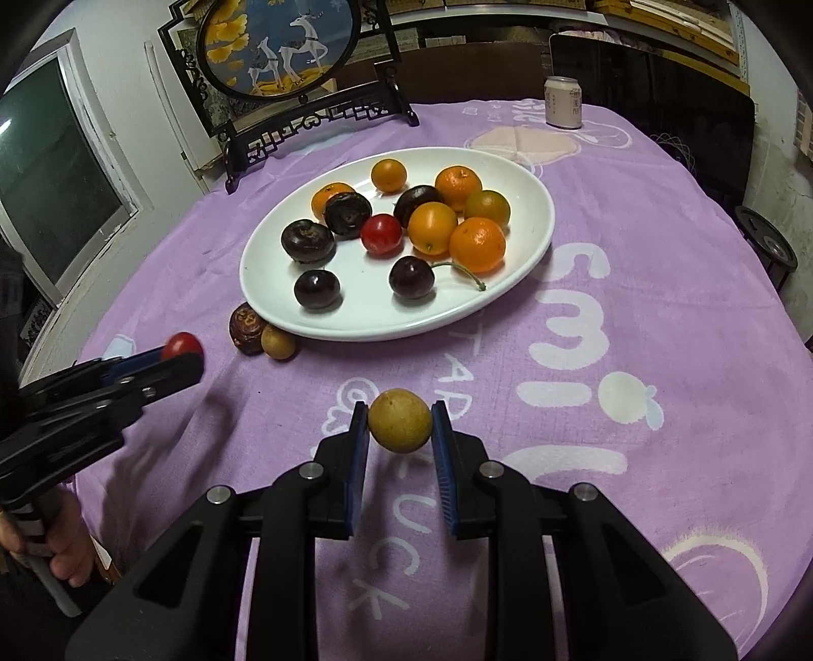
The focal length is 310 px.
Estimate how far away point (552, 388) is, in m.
0.151
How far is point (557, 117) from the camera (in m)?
0.378
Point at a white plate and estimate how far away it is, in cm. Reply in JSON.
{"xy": [371, 313], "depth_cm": 20.3}
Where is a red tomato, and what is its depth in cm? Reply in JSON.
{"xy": [382, 233], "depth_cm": 21.9}
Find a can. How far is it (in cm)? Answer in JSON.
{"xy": [563, 92], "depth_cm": 33.6}
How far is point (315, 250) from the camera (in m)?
0.234
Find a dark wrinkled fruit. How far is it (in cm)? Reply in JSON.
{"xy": [348, 212], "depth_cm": 24.3}
